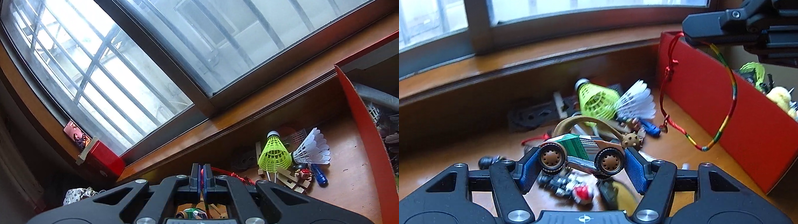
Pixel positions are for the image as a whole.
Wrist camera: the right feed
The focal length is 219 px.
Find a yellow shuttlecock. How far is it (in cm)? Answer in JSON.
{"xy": [597, 101], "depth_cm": 33.3}
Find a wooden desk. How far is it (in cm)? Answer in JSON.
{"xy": [434, 166], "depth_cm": 27.5}
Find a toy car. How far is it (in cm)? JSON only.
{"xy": [581, 153], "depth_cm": 13.6}
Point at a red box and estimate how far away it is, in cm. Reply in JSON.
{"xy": [754, 121], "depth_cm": 22.8}
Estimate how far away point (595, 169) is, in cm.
13.1
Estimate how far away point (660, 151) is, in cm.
30.1
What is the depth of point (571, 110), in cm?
35.8
